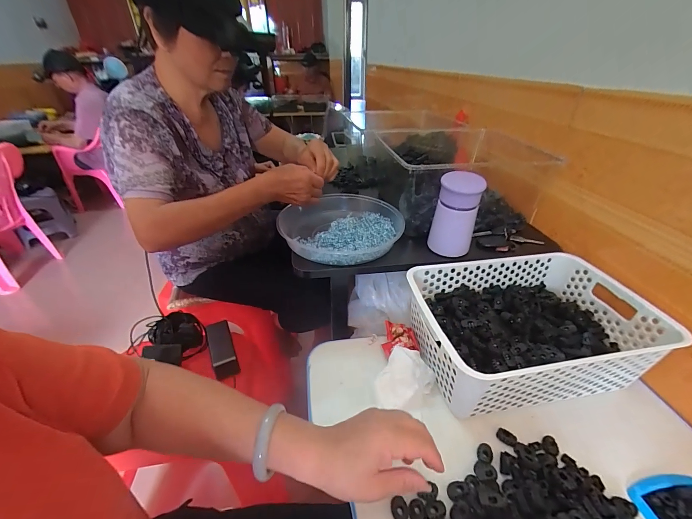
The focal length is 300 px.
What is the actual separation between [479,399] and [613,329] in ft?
0.916

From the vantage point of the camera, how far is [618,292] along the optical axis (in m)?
0.467

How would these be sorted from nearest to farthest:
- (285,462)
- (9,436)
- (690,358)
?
(9,436)
(285,462)
(690,358)

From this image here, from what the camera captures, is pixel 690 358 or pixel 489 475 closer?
pixel 489 475

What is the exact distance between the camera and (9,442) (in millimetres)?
198

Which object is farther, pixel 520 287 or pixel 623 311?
pixel 520 287

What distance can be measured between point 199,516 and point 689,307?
723mm

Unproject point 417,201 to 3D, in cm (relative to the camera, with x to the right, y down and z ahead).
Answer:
(14.5, -11.8, 61.8)

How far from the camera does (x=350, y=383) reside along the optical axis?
0.445m

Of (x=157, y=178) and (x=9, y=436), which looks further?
(x=157, y=178)

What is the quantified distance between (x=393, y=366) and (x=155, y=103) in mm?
735

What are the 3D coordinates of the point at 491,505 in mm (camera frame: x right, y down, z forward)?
(145, 246, 304)

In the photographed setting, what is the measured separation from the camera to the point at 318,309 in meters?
0.846

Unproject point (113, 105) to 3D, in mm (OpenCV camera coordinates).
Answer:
(-471, -313, 616)

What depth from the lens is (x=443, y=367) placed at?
1.297ft

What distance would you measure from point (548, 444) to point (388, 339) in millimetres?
239

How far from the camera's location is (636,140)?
1.532 ft

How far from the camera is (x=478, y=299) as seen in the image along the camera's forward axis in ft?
1.651

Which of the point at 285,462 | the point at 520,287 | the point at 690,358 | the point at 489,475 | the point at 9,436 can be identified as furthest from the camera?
the point at 520,287

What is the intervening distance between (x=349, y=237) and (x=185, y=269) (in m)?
0.492

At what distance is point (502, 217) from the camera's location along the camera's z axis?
2.149ft

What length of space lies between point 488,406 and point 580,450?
111mm

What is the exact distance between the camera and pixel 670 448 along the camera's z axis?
0.376 meters
